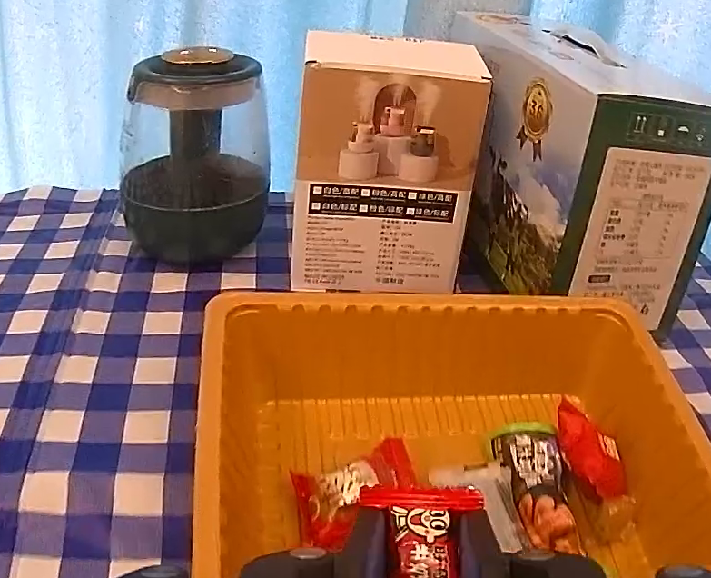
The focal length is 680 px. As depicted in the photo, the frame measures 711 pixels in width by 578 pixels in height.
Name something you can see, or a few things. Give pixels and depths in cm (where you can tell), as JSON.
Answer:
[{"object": "orange tray", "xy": [234, 420]}, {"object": "red candy", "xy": [419, 557], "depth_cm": 13.0}]

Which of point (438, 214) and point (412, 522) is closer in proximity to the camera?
point (412, 522)

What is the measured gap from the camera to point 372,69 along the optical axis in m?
0.456

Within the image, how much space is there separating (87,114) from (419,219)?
54.0 cm

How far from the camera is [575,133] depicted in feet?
1.370

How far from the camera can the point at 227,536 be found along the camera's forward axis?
0.914 ft

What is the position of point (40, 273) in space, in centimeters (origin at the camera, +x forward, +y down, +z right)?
(52.9, -1.9, -26.7)

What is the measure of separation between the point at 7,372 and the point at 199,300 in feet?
0.524

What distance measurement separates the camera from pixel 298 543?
340 mm

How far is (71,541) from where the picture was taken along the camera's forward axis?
325mm

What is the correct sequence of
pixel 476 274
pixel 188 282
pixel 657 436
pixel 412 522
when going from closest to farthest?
1. pixel 412 522
2. pixel 657 436
3. pixel 188 282
4. pixel 476 274

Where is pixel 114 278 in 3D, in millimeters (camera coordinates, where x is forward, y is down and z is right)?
(533, -12, -198)

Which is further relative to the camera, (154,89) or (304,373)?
(154,89)

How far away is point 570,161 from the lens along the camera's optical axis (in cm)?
42.8

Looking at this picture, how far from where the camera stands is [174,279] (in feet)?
1.772

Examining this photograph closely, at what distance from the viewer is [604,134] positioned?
404 millimetres

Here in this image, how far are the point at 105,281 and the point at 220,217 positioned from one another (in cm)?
10.8

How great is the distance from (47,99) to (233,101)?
1.512ft
